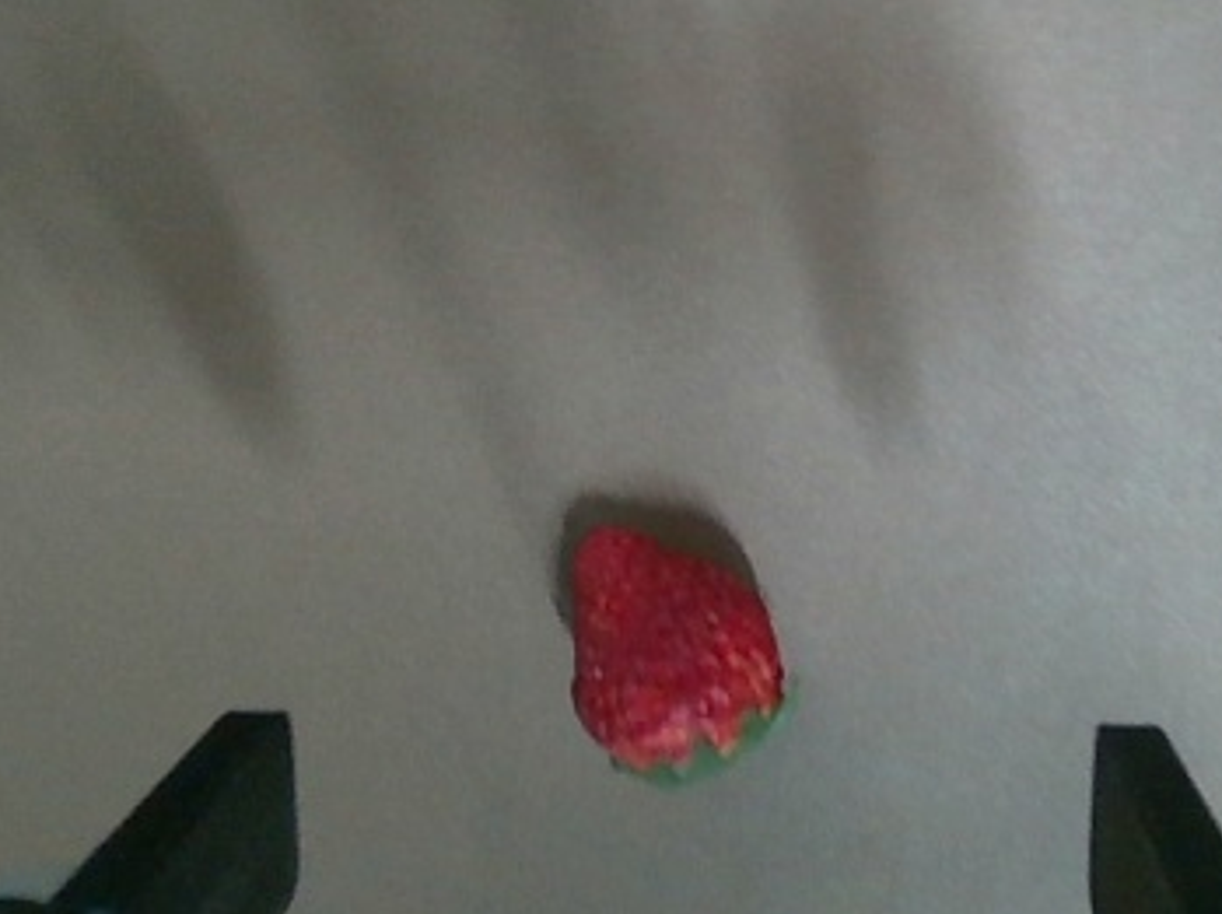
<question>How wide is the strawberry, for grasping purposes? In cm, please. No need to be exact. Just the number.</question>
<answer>3</answer>
